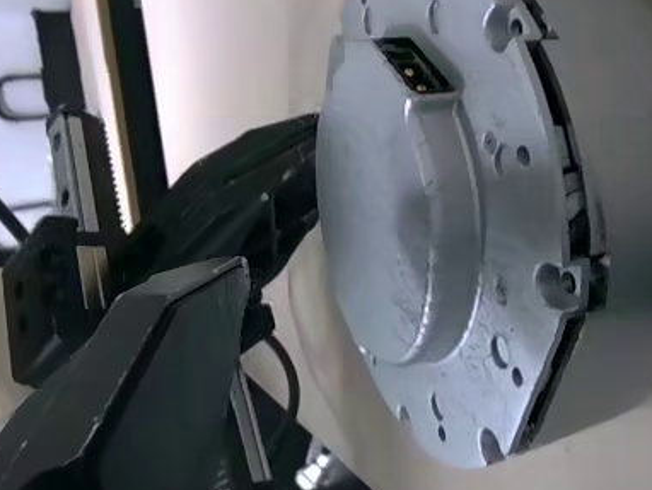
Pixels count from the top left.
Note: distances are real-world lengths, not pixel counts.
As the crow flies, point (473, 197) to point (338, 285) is 0.049 meters.
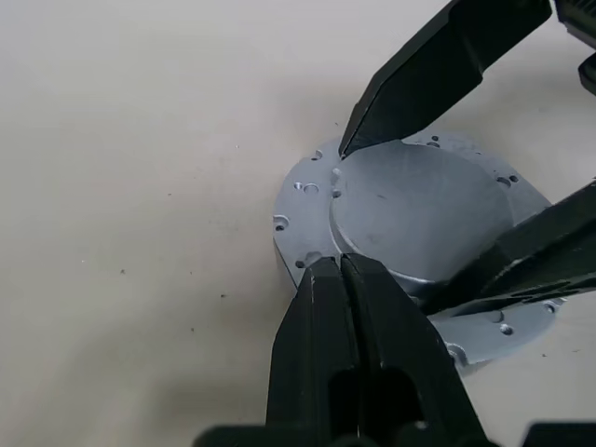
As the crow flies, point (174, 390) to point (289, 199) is 0.070 meters.
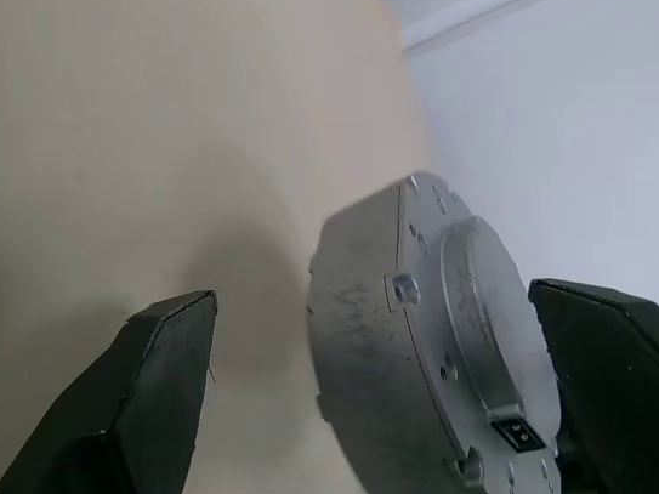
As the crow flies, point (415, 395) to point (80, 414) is 0.056 meters.
